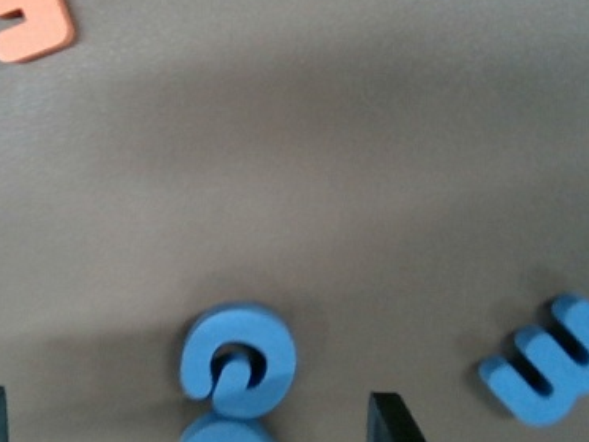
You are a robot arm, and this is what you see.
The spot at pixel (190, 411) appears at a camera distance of 18.2 centimeters.
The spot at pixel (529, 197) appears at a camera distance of 17.9 centimeters.
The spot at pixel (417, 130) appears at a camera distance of 17.2 centimeters.
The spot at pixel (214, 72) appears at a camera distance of 16.2 centimeters.
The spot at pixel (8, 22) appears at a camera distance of 15.3 centimeters.
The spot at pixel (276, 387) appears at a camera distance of 17.6 centimeters.
